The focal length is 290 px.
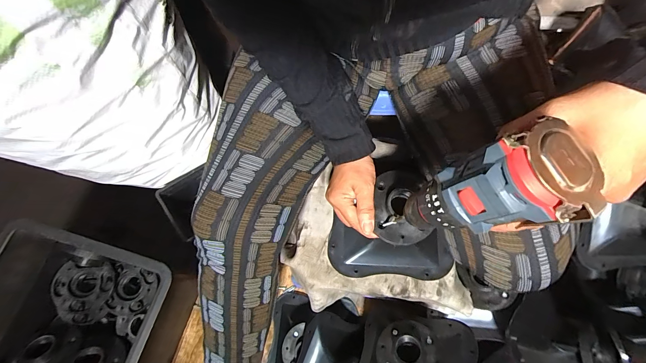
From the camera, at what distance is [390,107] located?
531 mm

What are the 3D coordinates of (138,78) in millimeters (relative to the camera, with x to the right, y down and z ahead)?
(-265, -148, 412)

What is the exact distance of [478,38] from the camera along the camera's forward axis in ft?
1.105

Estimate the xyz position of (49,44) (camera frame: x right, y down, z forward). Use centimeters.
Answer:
(-30.0, -15.0, 31.4)

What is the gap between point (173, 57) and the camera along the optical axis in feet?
1.460

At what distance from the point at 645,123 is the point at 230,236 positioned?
0.379 meters

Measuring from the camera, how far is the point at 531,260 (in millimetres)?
330

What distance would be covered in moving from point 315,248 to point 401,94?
10.46 inches

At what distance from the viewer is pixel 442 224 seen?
246 mm

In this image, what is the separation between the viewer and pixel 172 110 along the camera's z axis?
1.572ft

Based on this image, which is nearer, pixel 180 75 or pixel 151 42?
pixel 151 42

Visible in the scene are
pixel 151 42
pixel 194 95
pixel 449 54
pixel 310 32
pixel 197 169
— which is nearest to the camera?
pixel 310 32

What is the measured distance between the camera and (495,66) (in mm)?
360

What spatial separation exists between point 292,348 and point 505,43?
602 mm

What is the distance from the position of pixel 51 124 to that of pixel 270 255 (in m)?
0.335

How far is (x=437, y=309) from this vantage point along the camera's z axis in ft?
1.710

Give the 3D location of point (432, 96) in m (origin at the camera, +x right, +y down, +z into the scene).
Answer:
(0.148, -0.115, 0.388)

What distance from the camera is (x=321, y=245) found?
16.99 inches

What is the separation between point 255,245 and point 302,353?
0.274 metres

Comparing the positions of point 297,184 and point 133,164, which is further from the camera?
point 133,164

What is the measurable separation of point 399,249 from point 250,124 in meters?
0.267

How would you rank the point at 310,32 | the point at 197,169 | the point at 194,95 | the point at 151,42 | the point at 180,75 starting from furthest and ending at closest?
the point at 197,169
the point at 194,95
the point at 180,75
the point at 151,42
the point at 310,32

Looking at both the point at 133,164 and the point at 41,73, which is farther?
the point at 133,164
